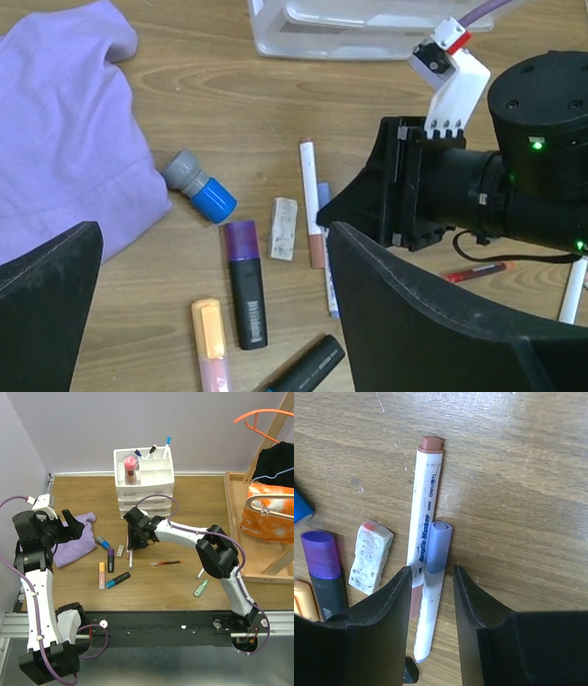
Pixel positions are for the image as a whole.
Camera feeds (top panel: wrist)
How long do you think the purple marker at (245, 281) is? [centimeters] No need to be exact. Digits only.

10

The blue-and-grey stub at (201, 186) is how far from the camera? [centimeters] No need to be exact. Digits only.

37

Is the purple marker at (245, 281) small enough across to fit a 4 cm opening? Return a boolean.

true

